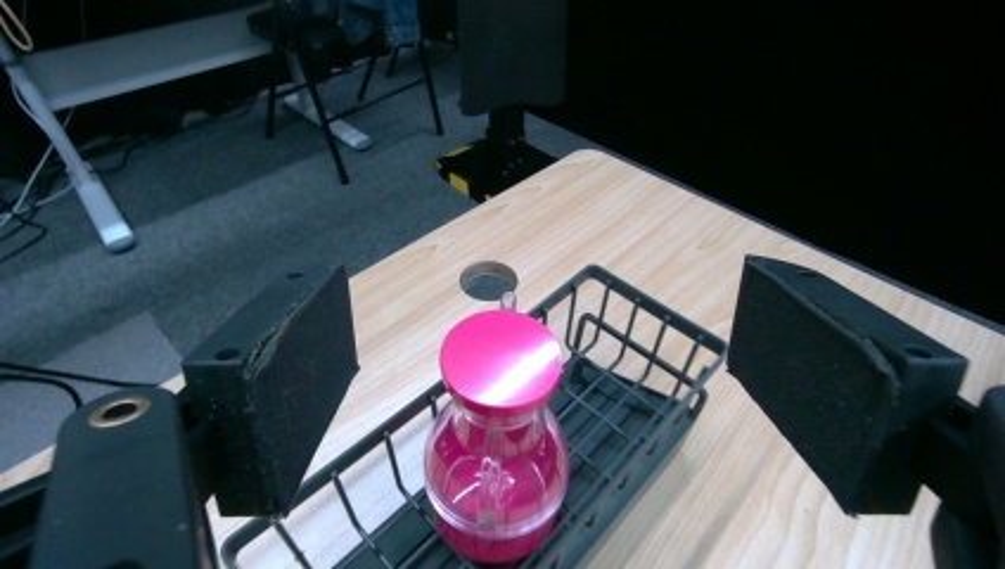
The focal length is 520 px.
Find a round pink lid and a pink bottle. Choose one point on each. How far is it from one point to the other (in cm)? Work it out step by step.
Round pink lid: pixel (501, 352), depth ≈ 18.0 cm
Pink bottle: pixel (496, 454), depth ≈ 19.1 cm
Gap in the image plane ≈ 3.9 cm
Depth gap = 19.1 - 18.0 = 1.1 cm
Distance = sqrt(gap in the image plane^2 + depth gap^2) = sqrt(3.9^2 + 1.1^2) = 4.1 cm
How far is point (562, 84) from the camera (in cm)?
138.0
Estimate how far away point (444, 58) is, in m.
2.442
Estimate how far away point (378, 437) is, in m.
0.226
